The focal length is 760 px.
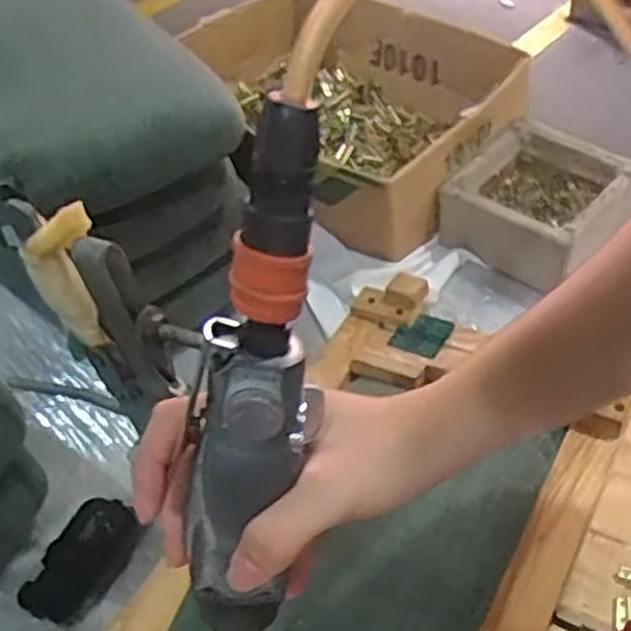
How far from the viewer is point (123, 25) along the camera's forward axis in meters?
0.805

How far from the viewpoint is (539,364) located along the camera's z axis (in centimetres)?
36.5

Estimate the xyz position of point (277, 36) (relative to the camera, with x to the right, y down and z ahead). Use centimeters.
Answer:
(-3.5, -34.0, 110.0)

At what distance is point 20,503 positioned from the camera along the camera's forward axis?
0.653 meters

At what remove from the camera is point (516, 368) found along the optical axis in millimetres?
364

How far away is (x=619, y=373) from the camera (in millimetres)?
374

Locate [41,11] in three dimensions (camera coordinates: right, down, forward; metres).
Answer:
(-0.233, -0.256, 0.815)

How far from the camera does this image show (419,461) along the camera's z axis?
34.7 cm

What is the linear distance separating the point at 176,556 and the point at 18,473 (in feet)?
1.063

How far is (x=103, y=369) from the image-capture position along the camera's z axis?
544mm

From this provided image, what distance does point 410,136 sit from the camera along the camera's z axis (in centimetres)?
98.9

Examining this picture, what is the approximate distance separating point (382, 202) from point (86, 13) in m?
0.302

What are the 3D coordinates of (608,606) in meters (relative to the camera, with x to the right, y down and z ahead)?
(0.229, 0.226, 0.537)

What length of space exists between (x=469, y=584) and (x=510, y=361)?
8.84 inches

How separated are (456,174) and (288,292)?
600 mm

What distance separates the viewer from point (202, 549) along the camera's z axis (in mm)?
340

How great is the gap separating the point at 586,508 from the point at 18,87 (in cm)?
59.0

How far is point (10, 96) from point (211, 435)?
0.518m
